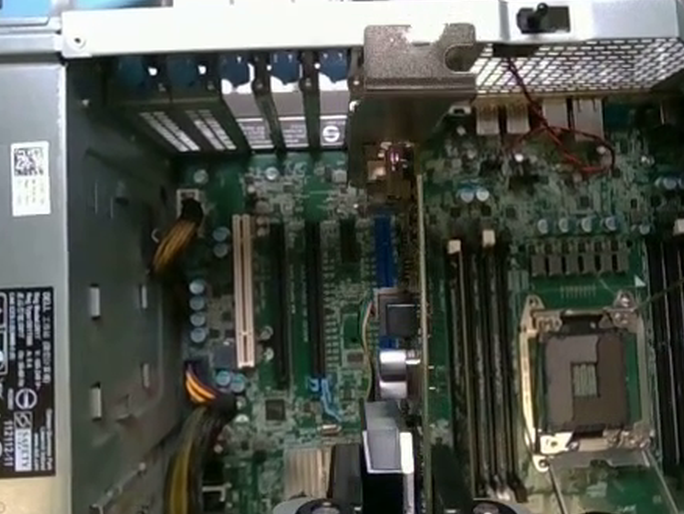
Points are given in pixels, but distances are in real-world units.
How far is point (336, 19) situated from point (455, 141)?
168 mm

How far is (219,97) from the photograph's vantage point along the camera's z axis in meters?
0.26

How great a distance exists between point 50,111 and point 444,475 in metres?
0.18

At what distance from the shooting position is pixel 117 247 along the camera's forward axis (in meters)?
0.27

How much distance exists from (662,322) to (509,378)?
0.322 ft

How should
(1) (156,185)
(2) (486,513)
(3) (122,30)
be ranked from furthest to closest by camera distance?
1. (1) (156,185)
2. (3) (122,30)
3. (2) (486,513)

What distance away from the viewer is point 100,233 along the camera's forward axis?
24.7 cm

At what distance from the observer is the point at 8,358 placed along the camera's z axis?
210mm

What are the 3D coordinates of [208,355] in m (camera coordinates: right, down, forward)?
(-0.077, 0.056, 0.355)

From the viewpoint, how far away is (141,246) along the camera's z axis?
30.3cm

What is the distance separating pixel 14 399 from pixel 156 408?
0.11m

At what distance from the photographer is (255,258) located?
0.36 m

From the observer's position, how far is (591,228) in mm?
362

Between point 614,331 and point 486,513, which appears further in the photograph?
point 614,331

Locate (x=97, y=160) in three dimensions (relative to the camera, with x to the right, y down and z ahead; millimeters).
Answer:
(-98, -39, 245)

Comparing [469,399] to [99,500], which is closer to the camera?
[99,500]

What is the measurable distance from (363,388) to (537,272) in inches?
4.83

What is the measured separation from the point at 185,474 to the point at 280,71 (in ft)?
0.59

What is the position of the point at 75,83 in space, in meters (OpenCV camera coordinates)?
(-0.098, -0.064, 0.223)

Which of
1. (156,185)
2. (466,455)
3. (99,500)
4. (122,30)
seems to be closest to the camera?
(122,30)

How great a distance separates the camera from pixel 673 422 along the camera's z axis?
36.1cm

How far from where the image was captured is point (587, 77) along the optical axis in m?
0.31

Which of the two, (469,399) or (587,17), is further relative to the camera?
(469,399)
